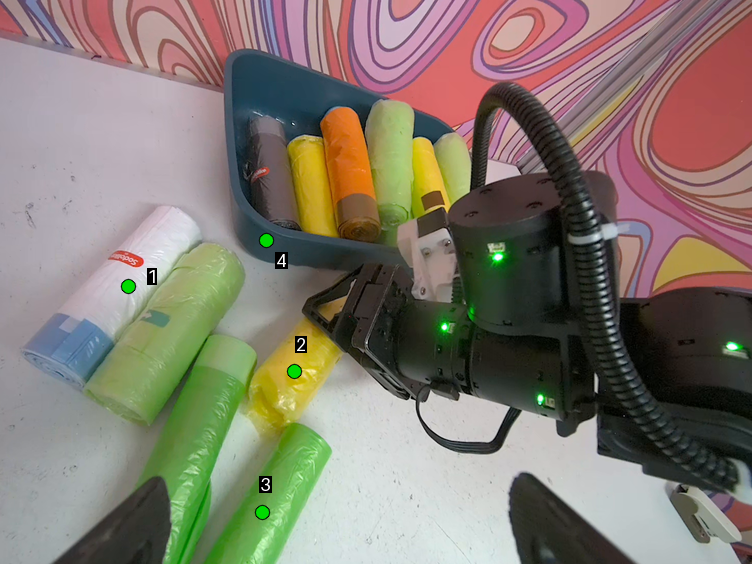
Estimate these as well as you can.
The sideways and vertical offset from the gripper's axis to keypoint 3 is 5 cm left and 13 cm down.
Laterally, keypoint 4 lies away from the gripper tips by 6 cm left.
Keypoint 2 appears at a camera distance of 27 cm.
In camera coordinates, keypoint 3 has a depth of 23 cm.
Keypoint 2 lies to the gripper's left.
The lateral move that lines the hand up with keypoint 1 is 15 cm left.
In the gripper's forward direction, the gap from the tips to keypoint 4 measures 24 cm.
